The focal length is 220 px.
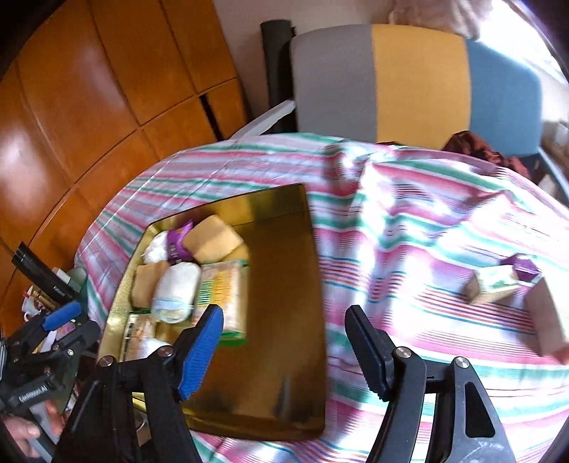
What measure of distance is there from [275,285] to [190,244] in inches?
5.34

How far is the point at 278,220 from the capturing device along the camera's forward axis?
318 mm

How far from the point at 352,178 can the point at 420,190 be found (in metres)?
0.113

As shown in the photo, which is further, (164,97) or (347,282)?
(164,97)

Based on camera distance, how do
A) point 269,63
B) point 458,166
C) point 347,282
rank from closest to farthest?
point 347,282 < point 458,166 < point 269,63

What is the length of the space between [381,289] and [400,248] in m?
0.058

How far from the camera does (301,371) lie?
7.28 inches

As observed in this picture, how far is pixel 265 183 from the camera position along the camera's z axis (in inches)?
15.46

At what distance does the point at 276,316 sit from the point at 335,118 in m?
0.886

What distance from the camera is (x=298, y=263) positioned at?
263mm

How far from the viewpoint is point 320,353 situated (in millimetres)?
191

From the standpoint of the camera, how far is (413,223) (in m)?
0.253

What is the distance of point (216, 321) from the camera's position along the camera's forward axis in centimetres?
10.6

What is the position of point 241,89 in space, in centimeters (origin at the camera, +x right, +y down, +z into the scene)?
(-27.1, -102.5, 111.9)

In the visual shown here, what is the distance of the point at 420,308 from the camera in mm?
188

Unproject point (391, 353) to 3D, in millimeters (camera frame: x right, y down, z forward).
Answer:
(42, 41, 72)

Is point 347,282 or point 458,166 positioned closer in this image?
point 347,282
